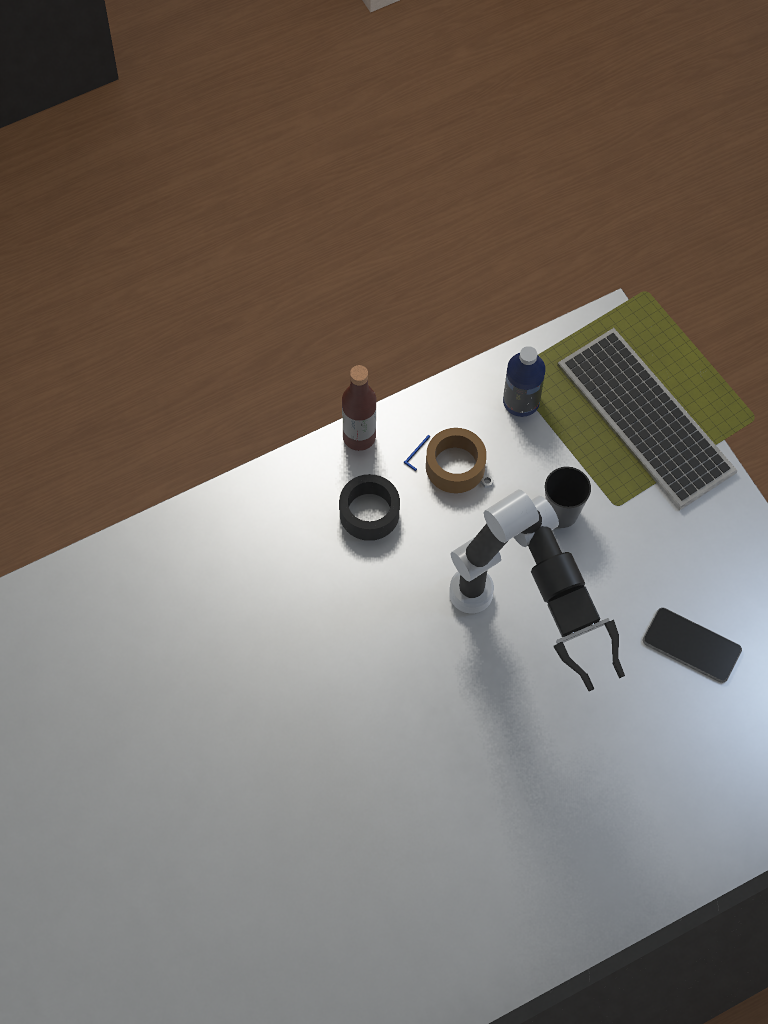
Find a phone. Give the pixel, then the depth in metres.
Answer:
(692, 645), 3.335 metres

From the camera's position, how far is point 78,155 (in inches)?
189.20

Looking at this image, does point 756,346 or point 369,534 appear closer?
point 369,534

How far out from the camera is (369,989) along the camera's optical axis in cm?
308.9

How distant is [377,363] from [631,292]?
63.7 centimetres

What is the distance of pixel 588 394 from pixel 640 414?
0.331ft

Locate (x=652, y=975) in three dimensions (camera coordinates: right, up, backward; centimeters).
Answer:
(39.1, -67.5, -284.3)

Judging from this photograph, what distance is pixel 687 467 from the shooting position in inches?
136.55

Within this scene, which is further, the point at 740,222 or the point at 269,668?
the point at 740,222

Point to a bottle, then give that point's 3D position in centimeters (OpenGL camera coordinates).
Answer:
(524, 382), at (24.6, 22.7, -341.8)

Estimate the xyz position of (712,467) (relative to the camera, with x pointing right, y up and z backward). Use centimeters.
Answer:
(58.4, 7.9, -346.9)

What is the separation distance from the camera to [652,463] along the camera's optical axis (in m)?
3.471

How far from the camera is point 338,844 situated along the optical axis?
3188mm

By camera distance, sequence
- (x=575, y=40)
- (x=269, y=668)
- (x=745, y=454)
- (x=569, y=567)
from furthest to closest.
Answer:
1. (x=575, y=40)
2. (x=745, y=454)
3. (x=269, y=668)
4. (x=569, y=567)

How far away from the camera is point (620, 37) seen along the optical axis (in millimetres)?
4978

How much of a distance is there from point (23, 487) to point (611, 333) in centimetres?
151.2

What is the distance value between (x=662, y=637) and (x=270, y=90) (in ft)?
7.051

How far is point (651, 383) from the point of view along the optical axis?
3.540 meters

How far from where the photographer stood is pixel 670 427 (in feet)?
11.501
